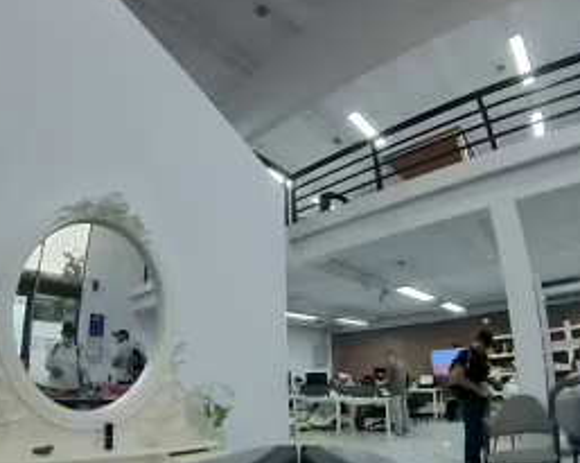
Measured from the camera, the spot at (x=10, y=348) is 0.687 metres away.
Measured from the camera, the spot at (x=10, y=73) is 0.873 metres away.
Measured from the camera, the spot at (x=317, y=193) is 4.383 metres away.
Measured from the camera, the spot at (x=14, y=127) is 0.856 metres away.
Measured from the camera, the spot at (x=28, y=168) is 0.863 metres away.
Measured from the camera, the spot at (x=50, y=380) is 0.770 metres away.
